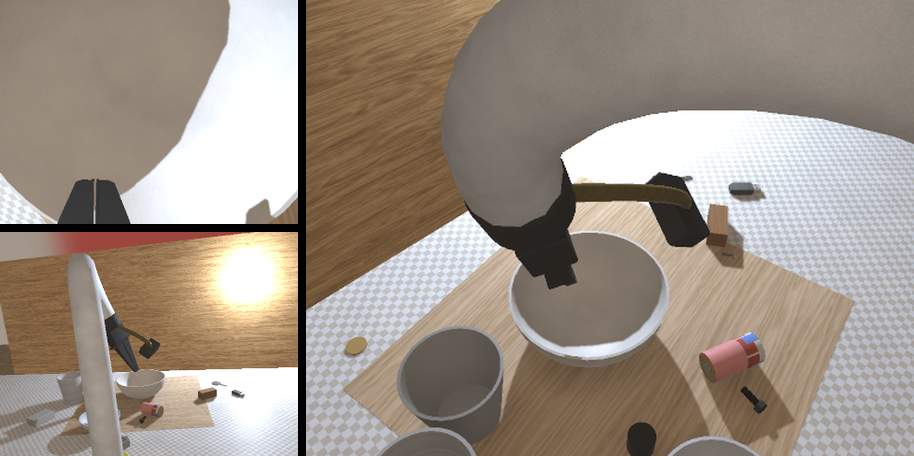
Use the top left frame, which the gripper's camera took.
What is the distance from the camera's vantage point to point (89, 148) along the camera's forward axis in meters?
0.194

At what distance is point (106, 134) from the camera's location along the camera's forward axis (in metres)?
0.197

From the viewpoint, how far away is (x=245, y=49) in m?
0.151

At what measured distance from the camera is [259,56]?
0.479 ft

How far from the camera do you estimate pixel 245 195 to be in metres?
0.156

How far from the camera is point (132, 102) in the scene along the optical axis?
0.617 feet

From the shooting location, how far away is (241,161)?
0.543ft

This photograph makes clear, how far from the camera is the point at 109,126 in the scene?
19.6 cm

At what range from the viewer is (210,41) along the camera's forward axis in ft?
0.528
